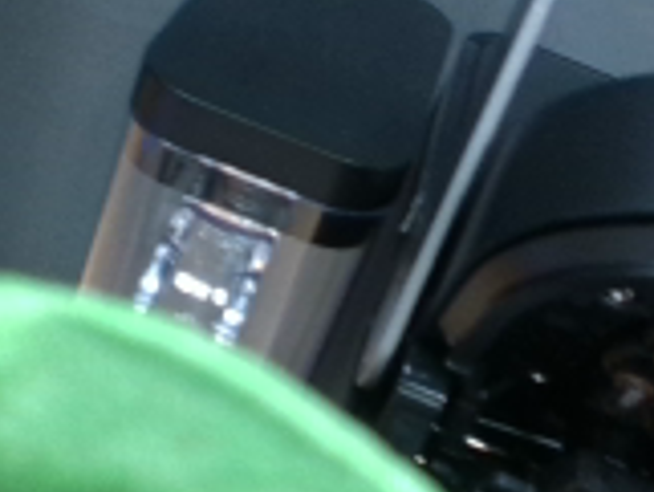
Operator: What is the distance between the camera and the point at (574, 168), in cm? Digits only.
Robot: 22.8
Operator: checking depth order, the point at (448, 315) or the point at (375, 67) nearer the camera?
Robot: point at (448, 315)
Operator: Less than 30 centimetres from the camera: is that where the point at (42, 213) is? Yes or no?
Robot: No.
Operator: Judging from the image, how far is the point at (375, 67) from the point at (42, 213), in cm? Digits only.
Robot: 31.2
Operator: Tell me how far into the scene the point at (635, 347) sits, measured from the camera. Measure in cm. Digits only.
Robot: 24.5
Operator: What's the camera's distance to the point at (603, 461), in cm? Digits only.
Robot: 26.1
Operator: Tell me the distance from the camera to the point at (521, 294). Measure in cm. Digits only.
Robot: 23.4
